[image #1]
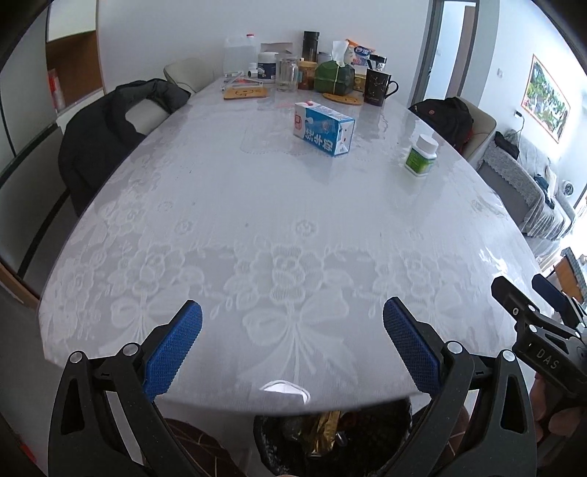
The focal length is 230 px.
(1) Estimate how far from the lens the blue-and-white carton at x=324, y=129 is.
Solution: 12.7 inches
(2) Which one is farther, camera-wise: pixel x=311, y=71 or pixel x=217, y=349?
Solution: pixel x=311, y=71
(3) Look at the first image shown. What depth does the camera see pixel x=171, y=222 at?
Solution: 9.2 inches
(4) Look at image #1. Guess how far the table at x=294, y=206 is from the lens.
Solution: 10.3 inches
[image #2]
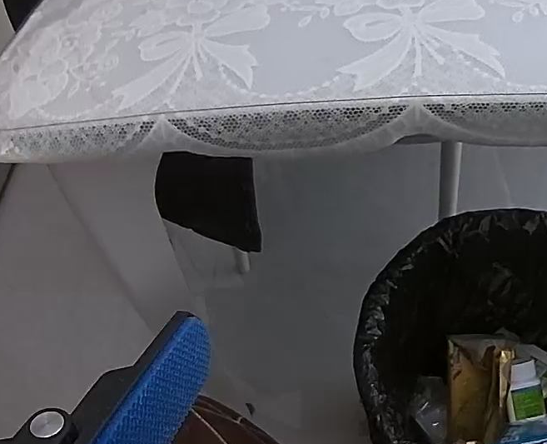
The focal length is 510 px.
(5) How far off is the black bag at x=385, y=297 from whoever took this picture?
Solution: 16.9 inches
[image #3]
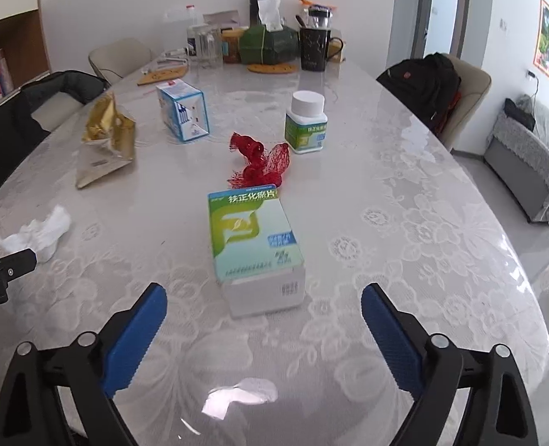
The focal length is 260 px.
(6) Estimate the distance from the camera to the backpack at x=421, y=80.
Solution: 27.8 inches
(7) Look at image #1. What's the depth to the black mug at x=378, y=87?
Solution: 22.2 inches
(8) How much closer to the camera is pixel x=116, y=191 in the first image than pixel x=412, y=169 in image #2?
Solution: 35.1 inches
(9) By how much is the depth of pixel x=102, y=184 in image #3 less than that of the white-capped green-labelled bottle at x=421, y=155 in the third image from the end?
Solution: 2.1 inches
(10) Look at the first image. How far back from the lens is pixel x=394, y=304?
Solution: 3.9 inches
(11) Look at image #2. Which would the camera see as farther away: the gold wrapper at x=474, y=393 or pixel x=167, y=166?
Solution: pixel x=167, y=166
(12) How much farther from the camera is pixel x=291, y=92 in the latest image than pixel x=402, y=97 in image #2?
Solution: 8.4 inches
